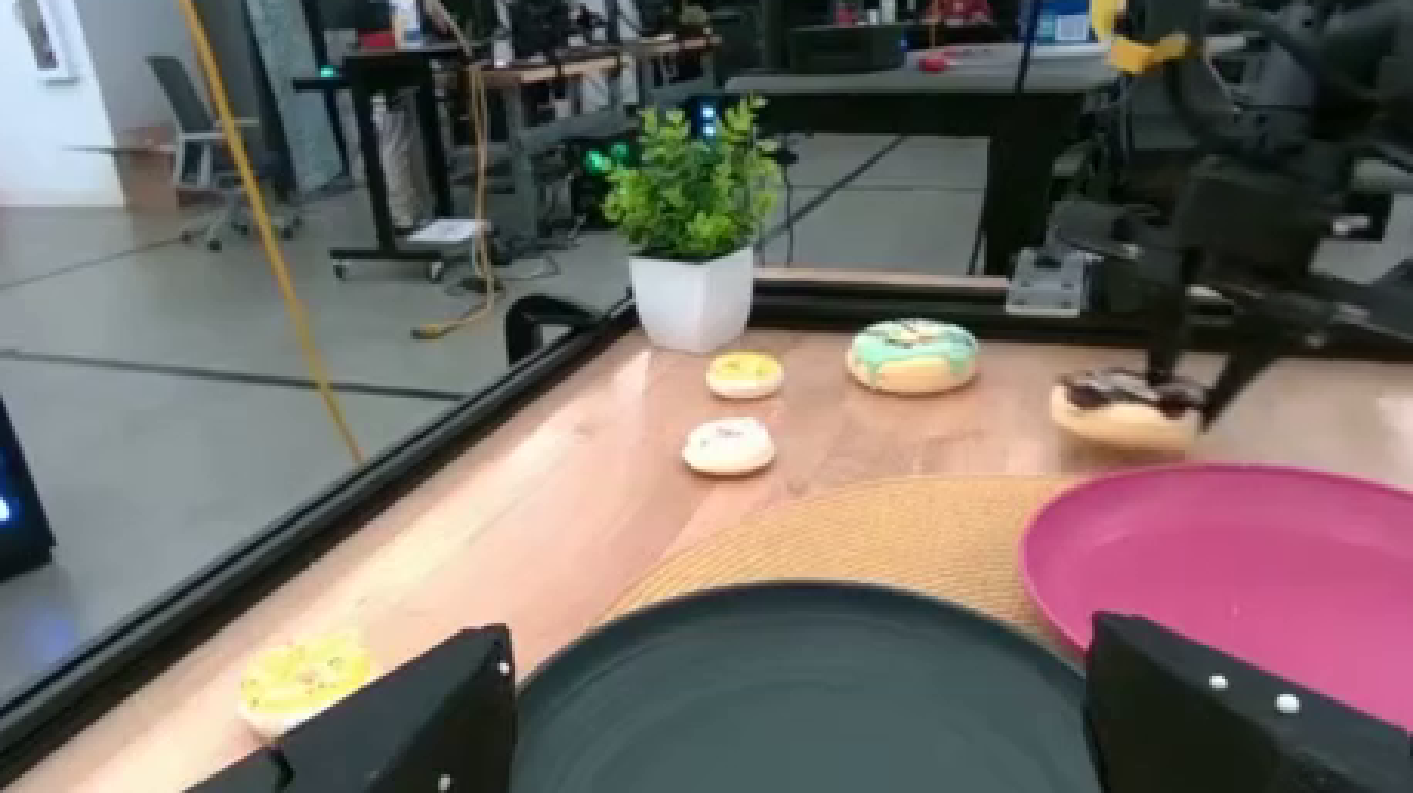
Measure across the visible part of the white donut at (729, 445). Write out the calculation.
True size ≈ 4.7 cm
Edges: (686, 447), (772, 447)
Size in pixels = 772 - 686 = 86 px
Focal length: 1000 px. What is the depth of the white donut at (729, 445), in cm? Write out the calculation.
Distance = focal length * true size / size in pixels = 1000 * 4.7 / 86 = 54.7 cm
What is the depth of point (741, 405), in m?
0.625
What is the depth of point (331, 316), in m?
4.065
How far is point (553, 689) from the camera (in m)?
0.331
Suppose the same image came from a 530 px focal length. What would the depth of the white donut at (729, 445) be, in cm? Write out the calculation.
Distance = focal length * true size / size in pixels = 530 * 4.7 / 86 = 29.0 cm
